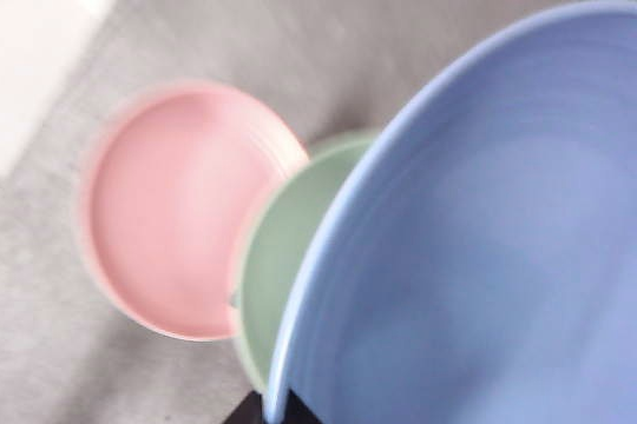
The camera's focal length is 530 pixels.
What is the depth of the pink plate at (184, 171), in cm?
42.0
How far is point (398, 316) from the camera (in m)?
0.14
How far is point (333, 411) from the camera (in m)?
0.14
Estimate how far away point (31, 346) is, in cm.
62.5
